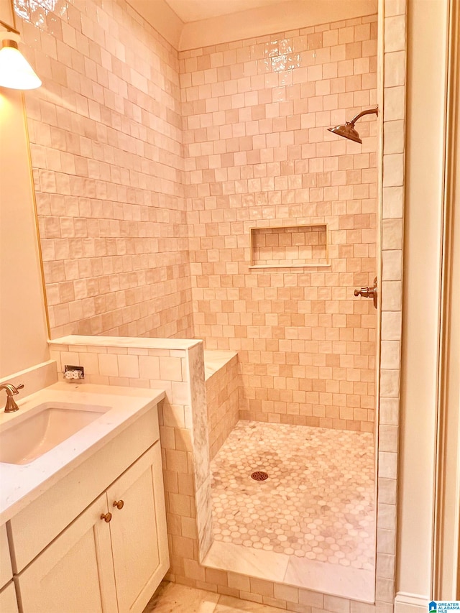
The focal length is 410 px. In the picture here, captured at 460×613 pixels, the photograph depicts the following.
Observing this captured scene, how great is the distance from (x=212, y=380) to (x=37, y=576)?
5.81ft

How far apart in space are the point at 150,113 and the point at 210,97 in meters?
0.61

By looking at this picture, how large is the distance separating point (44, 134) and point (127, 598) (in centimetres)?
193

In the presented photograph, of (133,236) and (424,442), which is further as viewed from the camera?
(133,236)

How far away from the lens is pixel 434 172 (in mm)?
1324

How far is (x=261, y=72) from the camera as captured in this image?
2.95 m

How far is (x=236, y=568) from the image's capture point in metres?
1.79

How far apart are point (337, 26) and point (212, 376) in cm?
252

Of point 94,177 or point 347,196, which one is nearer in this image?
point 94,177

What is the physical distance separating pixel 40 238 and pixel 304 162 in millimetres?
1949

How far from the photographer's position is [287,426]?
3252 mm

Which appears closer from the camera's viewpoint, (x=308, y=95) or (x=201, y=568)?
(x=201, y=568)

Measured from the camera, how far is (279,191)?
120 inches

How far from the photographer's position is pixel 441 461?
143cm

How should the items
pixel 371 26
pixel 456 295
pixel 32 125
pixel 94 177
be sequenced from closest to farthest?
pixel 456 295
pixel 32 125
pixel 94 177
pixel 371 26

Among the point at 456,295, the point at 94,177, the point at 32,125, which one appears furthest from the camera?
the point at 94,177

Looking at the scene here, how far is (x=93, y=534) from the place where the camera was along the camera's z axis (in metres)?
1.30

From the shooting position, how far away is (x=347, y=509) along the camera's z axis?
2205mm

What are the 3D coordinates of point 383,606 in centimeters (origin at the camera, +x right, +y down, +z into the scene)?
(60, 117, 158)

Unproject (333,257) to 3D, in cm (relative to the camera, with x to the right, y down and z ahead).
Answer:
(76, -36, 297)

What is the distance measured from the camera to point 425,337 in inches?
55.4

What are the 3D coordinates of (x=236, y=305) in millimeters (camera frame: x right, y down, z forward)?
(55, -6, 3291)

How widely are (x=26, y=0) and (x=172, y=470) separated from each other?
2096 millimetres
